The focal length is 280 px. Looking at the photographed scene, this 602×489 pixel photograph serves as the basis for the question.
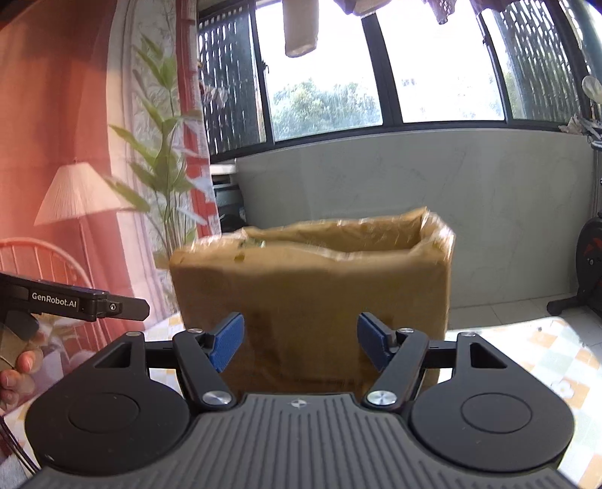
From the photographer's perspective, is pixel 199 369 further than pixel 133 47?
No

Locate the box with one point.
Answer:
[312,297]

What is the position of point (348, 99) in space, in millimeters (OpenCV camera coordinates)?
(287, -865, 1450)

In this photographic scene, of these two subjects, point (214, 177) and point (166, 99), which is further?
point (214, 177)

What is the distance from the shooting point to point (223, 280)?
26.4 cm

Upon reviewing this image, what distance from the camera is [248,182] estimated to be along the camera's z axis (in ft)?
5.198

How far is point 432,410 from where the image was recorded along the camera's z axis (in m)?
0.049

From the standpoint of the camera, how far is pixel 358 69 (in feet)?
4.525

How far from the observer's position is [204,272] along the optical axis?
274 mm

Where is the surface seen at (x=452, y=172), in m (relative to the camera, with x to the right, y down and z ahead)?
(0.787, -0.388, 1.248)

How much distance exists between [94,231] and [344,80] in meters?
1.503

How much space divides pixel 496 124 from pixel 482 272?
854mm

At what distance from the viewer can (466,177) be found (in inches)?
48.51

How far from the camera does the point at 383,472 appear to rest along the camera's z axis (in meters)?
0.035

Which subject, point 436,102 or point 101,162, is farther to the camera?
point 436,102

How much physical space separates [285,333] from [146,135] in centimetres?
68.8

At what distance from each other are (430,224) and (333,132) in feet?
4.520

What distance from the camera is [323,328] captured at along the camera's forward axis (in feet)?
0.771
